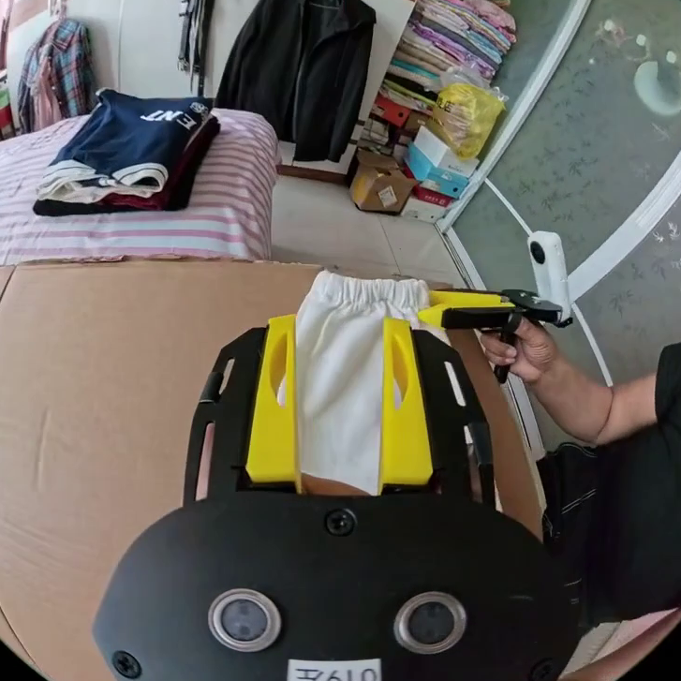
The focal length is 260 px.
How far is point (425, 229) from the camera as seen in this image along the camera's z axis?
2.16 meters

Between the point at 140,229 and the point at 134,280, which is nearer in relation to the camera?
the point at 134,280

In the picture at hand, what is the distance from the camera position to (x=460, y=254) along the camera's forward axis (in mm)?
2046

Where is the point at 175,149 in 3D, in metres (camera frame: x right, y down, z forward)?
(-0.328, -0.374, 0.375)

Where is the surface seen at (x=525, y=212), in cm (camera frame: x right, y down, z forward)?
(126.6, -83.8, 140.9)

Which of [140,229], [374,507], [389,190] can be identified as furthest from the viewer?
[389,190]

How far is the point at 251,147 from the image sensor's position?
627mm

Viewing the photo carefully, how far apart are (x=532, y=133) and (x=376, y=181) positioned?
1.22 meters

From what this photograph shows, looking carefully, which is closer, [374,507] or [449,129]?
[374,507]

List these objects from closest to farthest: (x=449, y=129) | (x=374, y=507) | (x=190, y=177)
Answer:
1. (x=374, y=507)
2. (x=190, y=177)
3. (x=449, y=129)

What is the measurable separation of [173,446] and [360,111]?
6.886 ft

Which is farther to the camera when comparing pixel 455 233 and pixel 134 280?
pixel 455 233

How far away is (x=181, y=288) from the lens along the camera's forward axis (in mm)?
348

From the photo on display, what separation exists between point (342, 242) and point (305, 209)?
1.299 feet

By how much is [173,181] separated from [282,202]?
150.8 centimetres

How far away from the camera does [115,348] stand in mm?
277

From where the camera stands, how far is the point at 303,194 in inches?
73.30

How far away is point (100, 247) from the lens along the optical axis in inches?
12.87

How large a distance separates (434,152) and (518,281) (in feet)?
3.71

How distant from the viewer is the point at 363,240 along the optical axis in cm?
180.5

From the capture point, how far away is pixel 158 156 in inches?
13.32

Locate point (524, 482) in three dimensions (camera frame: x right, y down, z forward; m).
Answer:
(0.334, 0.265, 0.380)

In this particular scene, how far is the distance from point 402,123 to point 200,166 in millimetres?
2008
